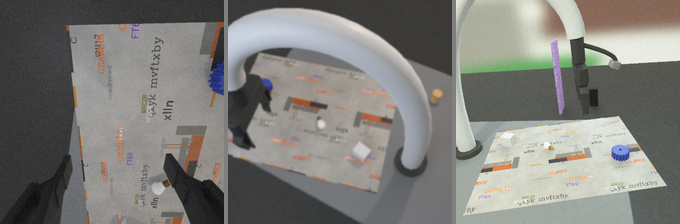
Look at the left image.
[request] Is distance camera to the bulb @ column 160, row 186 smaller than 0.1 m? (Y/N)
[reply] N
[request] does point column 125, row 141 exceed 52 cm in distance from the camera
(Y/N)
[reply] N
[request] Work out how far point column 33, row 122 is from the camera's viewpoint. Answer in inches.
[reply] 49.6 in or so.
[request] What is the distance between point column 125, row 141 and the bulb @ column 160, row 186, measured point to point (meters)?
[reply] I'd say 0.120 m.
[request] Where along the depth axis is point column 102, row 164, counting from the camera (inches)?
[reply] Its depth is about 11.1 in.
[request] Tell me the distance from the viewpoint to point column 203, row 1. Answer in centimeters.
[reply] Its depth is about 92.0 cm.
